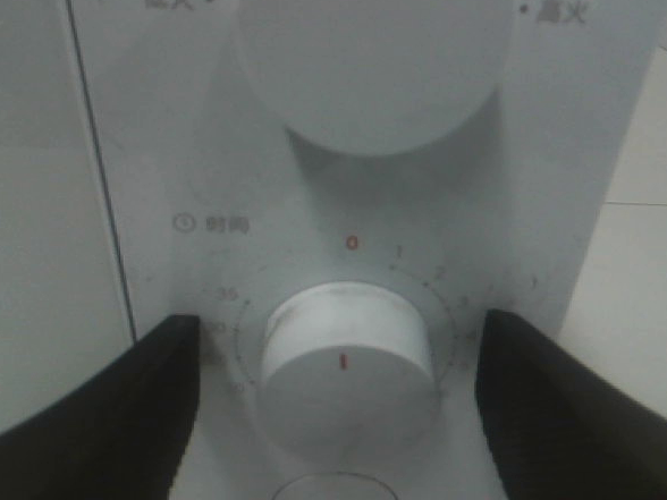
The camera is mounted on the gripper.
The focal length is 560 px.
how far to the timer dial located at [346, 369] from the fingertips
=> 1.5 cm
